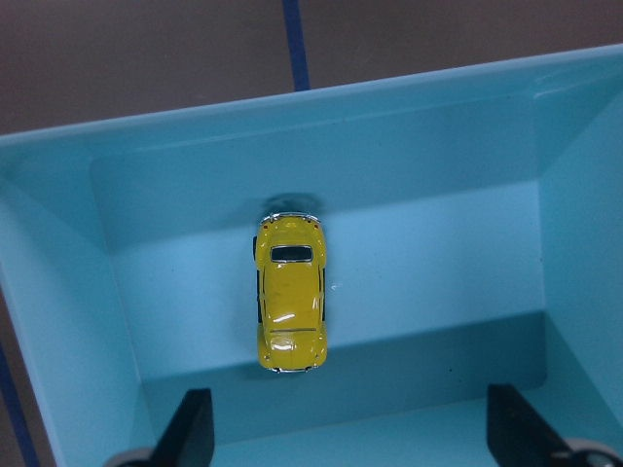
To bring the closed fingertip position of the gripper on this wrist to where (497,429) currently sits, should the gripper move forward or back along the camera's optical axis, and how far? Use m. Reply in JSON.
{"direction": "back", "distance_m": 0.023}

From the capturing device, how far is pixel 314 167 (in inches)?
11.83

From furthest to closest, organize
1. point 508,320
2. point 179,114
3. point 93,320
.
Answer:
1. point 508,320
2. point 93,320
3. point 179,114

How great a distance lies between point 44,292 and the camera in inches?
9.11

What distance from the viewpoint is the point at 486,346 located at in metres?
0.333

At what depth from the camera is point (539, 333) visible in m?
0.335

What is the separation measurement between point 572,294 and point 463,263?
7.2 centimetres

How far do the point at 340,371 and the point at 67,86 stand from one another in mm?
267

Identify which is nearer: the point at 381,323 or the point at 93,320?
the point at 93,320

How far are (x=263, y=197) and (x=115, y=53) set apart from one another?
130 millimetres

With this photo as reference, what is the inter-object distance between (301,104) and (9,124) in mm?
208

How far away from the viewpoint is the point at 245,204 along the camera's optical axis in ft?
0.992

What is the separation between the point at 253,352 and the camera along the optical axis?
0.323 m

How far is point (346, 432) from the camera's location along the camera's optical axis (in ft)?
1.095

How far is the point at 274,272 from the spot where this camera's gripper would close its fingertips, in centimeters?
12.8

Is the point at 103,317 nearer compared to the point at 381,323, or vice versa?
the point at 103,317

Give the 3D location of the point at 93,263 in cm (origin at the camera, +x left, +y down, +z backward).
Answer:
(14.2, 2.1, -28.5)

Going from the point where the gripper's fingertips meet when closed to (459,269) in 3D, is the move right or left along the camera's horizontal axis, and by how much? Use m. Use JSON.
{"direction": "right", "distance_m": 0.091}

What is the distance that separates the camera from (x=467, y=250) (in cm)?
31.9

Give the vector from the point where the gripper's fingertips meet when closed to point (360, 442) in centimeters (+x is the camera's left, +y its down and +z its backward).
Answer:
(-2.1, 9.4, -16.8)

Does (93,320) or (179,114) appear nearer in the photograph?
(179,114)

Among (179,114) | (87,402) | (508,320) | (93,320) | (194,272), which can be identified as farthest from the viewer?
(508,320)

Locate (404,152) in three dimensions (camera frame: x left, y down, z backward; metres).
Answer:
(-0.058, -0.053, -0.302)

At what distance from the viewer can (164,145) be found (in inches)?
11.47

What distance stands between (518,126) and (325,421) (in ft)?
0.827

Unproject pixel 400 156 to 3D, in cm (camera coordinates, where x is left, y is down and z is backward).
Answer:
(-5.6, -5.0, -30.3)

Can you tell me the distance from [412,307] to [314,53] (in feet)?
0.616
